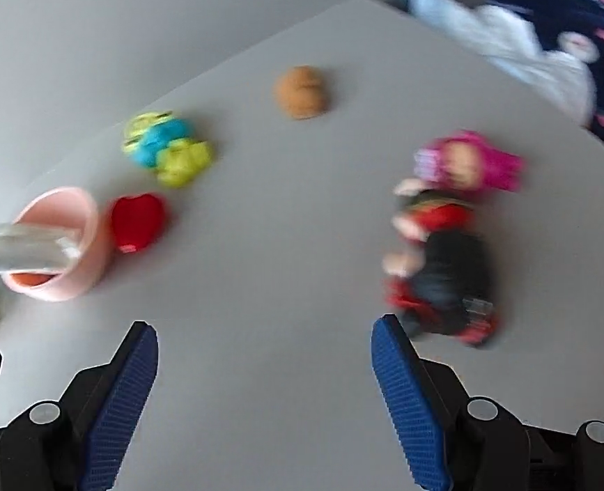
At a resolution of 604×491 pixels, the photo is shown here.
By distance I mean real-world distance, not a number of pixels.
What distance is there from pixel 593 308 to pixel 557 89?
23.8 cm

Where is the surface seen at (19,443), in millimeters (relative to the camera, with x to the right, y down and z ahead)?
(-50, 38, 60)

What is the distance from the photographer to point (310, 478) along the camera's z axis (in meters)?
0.211

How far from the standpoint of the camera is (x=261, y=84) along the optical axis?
0.379 m

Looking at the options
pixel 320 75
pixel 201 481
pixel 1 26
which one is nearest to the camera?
pixel 201 481

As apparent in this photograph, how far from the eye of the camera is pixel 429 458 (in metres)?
0.075

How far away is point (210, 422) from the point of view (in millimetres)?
236

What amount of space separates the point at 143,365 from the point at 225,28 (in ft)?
1.236

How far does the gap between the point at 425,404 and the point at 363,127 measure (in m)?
0.277

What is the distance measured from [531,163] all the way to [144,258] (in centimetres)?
29.8

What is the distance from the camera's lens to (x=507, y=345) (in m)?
0.227

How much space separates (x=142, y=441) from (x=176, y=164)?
0.683 feet

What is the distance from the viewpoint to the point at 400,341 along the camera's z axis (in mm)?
105

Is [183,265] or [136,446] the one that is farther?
[183,265]

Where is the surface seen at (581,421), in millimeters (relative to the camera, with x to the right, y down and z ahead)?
(163, 103, 194)

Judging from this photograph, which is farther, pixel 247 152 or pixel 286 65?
pixel 286 65

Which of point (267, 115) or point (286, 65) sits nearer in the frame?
point (267, 115)

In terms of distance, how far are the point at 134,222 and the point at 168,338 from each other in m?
0.089

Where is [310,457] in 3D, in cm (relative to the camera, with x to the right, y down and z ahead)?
(0.7, 11.8, 21.7)

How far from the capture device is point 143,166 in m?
0.333

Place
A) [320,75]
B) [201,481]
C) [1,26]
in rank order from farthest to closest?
[320,75] → [1,26] → [201,481]

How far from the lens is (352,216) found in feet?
0.952

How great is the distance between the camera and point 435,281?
8.13 inches
